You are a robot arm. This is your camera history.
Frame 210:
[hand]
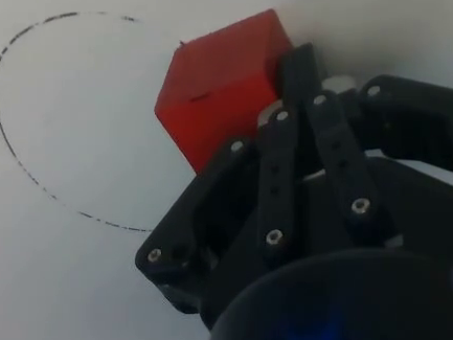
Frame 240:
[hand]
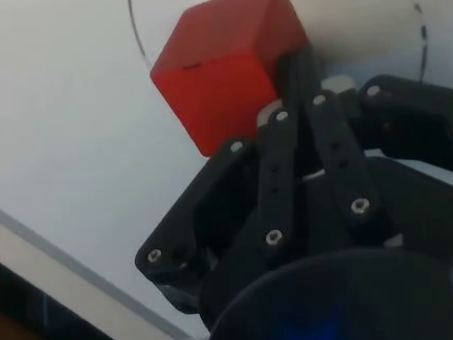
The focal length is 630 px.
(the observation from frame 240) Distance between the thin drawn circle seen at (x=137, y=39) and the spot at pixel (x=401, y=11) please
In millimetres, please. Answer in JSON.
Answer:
{"estimate_mm": 126}
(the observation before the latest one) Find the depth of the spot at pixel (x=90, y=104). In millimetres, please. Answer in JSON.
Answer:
{"estimate_mm": 318}
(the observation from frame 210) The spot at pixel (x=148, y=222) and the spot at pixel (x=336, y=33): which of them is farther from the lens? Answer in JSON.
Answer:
{"estimate": "spot at pixel (x=148, y=222)"}
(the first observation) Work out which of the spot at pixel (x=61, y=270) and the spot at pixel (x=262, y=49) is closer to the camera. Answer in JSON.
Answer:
{"estimate": "spot at pixel (x=262, y=49)"}
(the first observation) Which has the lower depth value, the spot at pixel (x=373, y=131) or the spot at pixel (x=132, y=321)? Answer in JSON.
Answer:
{"estimate": "spot at pixel (x=373, y=131)"}
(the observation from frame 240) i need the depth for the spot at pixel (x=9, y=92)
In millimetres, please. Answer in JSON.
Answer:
{"estimate_mm": 370}
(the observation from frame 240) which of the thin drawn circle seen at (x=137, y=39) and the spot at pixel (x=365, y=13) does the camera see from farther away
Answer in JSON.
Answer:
{"estimate": "thin drawn circle seen at (x=137, y=39)"}
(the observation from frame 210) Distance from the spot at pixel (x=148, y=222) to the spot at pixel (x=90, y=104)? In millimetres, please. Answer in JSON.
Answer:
{"estimate_mm": 87}
